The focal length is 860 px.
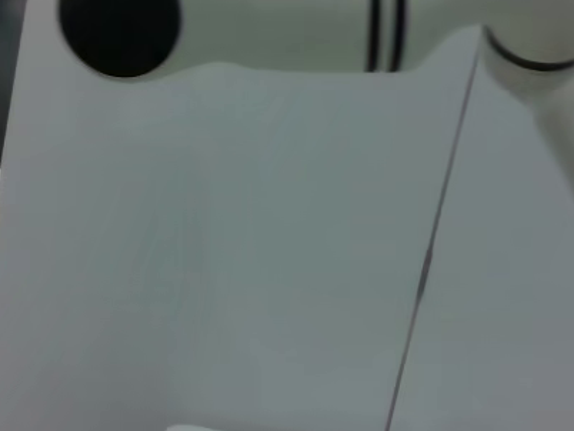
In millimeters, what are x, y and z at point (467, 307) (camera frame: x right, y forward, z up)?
(162, 776, -83)

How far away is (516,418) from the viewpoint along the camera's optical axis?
0.786 metres

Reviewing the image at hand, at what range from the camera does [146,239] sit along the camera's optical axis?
76.5 cm

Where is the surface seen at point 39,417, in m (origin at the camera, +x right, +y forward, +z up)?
(-0.227, 0.783, -0.185)

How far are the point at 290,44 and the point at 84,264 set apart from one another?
398mm

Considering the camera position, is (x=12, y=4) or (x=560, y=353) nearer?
(x=560, y=353)

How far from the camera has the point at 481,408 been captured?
0.785 m

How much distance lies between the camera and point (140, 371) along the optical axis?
2.552ft

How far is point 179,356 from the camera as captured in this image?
2.548 feet

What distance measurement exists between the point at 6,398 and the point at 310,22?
511 mm

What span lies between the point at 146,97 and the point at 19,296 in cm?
21.1

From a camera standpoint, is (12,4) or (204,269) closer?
(204,269)

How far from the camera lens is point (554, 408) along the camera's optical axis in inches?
30.92

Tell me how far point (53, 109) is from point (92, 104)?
1.32 inches

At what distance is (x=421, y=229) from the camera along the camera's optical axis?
0.768 meters

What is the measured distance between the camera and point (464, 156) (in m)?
0.762

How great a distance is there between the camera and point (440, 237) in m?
0.770

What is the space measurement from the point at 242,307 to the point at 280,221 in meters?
0.085

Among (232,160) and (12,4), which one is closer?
(232,160)

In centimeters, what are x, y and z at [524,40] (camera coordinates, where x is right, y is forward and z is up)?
(12.4, 46.4, 9.1)

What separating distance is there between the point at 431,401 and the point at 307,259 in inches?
6.83
